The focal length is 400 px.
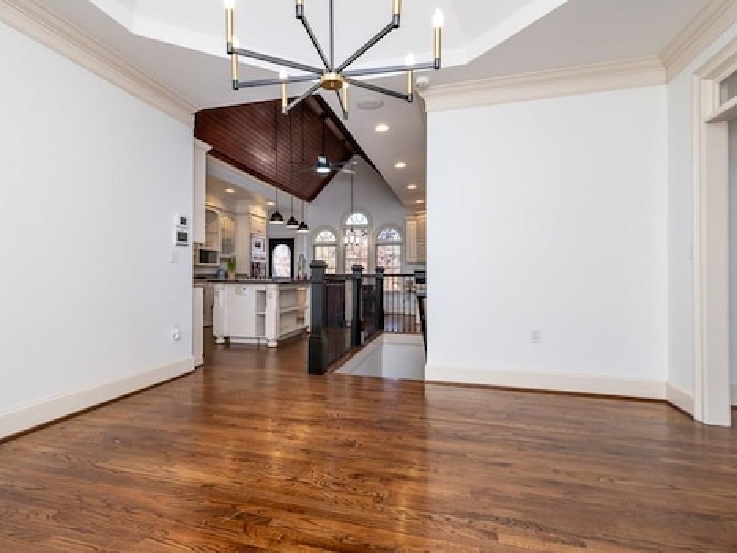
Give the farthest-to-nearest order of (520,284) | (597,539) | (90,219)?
(520,284)
(90,219)
(597,539)

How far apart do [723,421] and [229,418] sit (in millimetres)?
3311

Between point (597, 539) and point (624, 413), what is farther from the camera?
point (624, 413)

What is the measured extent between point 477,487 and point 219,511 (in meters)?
1.17

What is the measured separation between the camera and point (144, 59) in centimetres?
304

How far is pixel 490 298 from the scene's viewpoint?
12.1 feet

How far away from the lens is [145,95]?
337 centimetres

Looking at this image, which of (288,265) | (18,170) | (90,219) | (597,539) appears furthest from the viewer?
(288,265)

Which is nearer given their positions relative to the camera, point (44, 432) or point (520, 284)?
point (44, 432)

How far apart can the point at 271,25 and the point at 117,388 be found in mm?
3140

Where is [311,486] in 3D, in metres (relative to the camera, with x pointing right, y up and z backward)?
(-0.28, -0.99, -1.87)

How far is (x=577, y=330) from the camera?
3.56 m

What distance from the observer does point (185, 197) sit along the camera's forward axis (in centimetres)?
395

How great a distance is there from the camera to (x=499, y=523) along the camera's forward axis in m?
1.66

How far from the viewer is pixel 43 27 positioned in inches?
95.8

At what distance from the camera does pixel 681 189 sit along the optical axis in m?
3.19

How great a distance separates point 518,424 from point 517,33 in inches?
107

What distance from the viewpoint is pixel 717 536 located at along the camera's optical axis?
5.42 ft

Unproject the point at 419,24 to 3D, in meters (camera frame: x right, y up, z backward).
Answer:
(0.38, 1.97, -3.14)

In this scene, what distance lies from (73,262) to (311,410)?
2.05 metres

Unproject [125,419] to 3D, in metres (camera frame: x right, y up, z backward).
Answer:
(-1.72, -1.01, -2.66)

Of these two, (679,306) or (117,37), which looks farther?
(679,306)

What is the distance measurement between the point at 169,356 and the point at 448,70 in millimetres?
3616
